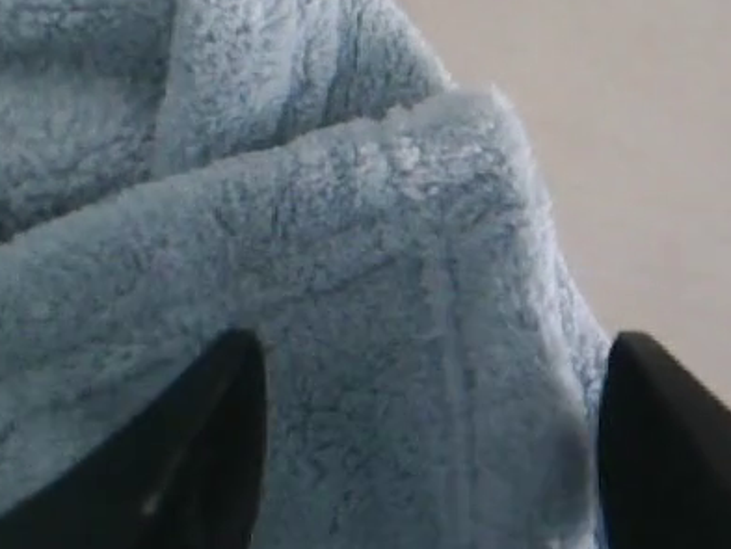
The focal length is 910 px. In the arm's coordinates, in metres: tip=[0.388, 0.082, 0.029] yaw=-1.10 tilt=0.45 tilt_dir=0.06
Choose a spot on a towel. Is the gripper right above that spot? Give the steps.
Towel: pixel (410, 302)
Where the gripper would land: (423, 378)
Gap right in the image ≈ -0.001 m
Gap up in the image ≈ 0.011 m
Image right, in the arm's axes = (cos(yaw), sin(yaw)) = (cos(-1.10), sin(-1.10)) = (0.454, -0.891)
Image up, in the arm's axes = (-sin(yaw), cos(yaw)) = (0.891, 0.454)
Move = gap right × image right + gap up × image up = -0.001 × (0.454, -0.891) + 0.011 × (0.891, 0.454) = (0.009, 0.006) m
New position = tip + move = (0.388, 0.082) + (0.009, 0.006) = (0.397, 0.088) m
Distance to move = √(0.009² + 0.006²) = 0.011 m
Lined up (within 0.02 m)? 0.011 < 0.02, so yes
